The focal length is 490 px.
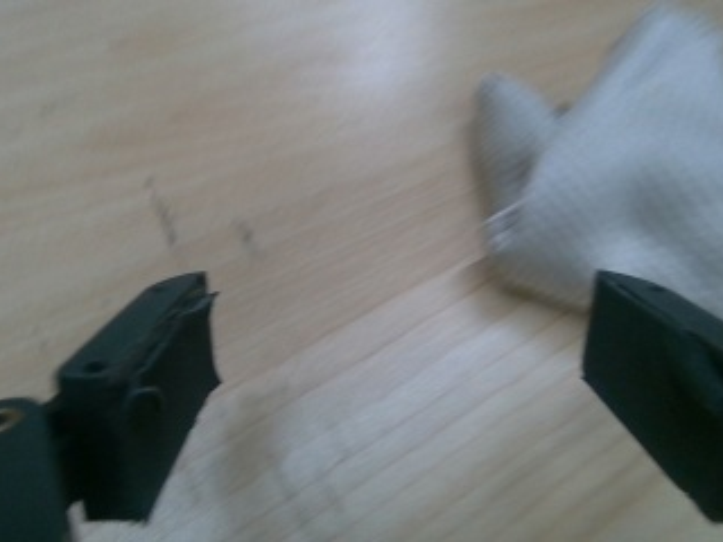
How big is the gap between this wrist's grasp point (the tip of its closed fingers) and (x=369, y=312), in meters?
0.027

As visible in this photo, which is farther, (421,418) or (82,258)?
(82,258)

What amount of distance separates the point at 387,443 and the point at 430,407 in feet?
0.048

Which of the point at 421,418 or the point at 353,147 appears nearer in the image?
the point at 421,418

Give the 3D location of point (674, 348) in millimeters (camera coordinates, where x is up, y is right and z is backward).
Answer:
(-11, 45, -71)

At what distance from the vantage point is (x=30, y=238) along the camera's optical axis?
0.492 feet

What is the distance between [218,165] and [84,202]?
4.5 centimetres

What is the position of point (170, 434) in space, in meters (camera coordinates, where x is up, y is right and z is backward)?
(-0.026, -0.030, -0.076)

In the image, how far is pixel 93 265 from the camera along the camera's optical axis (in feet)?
0.478

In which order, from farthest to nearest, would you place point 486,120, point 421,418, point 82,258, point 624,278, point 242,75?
1. point 242,75
2. point 486,120
3. point 82,258
4. point 421,418
5. point 624,278

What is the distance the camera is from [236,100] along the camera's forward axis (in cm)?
18.6

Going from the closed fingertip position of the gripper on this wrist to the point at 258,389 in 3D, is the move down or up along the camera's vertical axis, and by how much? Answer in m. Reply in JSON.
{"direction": "down", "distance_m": 0.024}

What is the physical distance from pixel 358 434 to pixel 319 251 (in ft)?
0.184

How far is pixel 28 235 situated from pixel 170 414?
0.364ft

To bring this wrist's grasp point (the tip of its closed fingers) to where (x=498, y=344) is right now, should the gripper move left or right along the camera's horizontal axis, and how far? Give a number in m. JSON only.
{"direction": "right", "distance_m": 0.032}

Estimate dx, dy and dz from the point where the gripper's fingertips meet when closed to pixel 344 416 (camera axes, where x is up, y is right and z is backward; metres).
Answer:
(-0.030, -0.010, -0.011)

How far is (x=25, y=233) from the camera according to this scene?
151 millimetres

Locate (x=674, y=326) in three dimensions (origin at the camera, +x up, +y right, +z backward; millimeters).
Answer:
(-8, 45, -72)

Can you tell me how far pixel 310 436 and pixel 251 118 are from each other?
0.118m

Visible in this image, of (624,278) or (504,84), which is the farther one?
(504,84)

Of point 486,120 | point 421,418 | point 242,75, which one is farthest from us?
point 242,75

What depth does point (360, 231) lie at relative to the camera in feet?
0.510

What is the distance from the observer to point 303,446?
121 mm

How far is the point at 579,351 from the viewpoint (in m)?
0.137

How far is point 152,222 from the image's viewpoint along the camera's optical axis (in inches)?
6.09

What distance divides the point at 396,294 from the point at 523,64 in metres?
0.122

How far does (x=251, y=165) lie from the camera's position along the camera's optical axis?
169 mm
